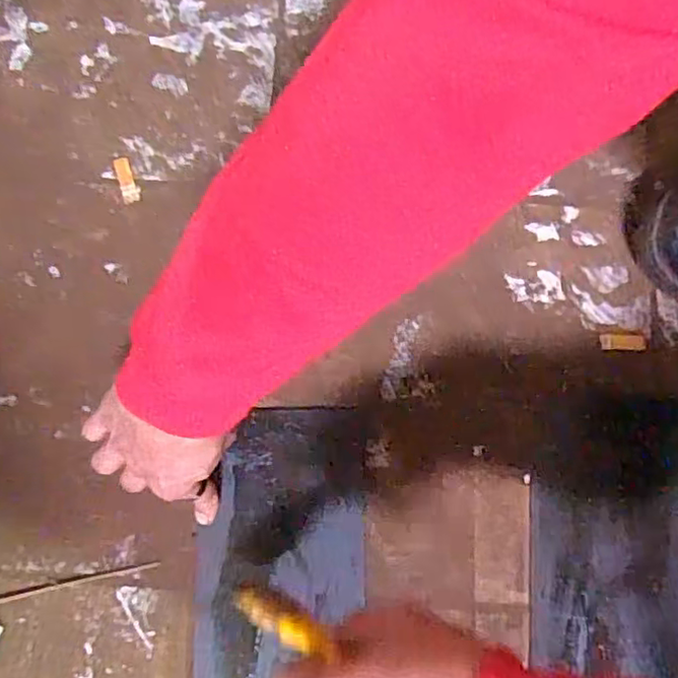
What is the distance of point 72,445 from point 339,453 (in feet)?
0.655

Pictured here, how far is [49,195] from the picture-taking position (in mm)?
512

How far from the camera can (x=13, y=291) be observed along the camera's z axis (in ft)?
1.635

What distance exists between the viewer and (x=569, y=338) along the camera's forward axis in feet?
1.596

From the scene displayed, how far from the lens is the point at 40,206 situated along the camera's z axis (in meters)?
0.511

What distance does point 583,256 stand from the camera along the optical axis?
0.497 m

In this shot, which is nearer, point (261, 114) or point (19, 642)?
point (19, 642)

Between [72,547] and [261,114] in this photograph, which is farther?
[261,114]

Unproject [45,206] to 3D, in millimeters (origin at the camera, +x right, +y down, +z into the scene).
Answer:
(-233, -105, 511)

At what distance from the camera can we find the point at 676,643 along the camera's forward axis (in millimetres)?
438

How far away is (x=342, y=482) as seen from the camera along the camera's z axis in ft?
1.546

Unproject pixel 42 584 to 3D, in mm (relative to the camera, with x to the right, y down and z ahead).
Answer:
(-212, 175, 460)

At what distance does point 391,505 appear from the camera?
468 millimetres

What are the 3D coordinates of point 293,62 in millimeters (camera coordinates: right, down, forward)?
(-38, -230, 535)

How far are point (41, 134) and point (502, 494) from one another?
45.8cm

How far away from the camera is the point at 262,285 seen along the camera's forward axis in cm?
26.1

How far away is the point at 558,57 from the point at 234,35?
1.309 ft

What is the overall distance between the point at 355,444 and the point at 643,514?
21.4cm

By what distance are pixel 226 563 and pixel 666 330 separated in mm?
366

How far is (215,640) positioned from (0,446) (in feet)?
0.702

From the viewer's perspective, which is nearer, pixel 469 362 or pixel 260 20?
pixel 469 362
